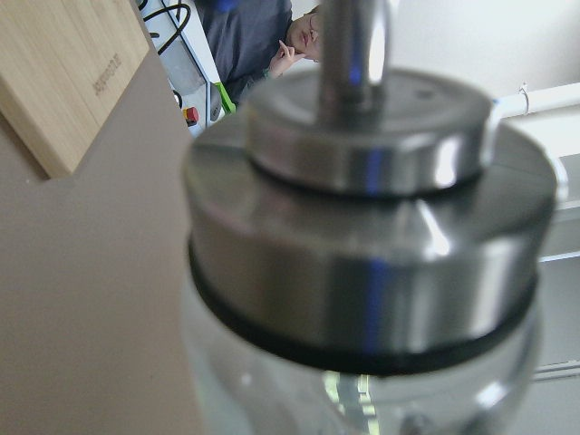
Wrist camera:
The estimated depth of point <377, 280> from the camera is 24.9 cm.
In this image, the depth of point <7, 162> is roughly 26.1 cm.
The distance from point <215, 324> to point <377, 280> is 12.1 cm.
In this image, the depth of point <104, 68> is roughly 36.6 cm.
The distance from the camera to point <113, 374> is 33.2 cm.
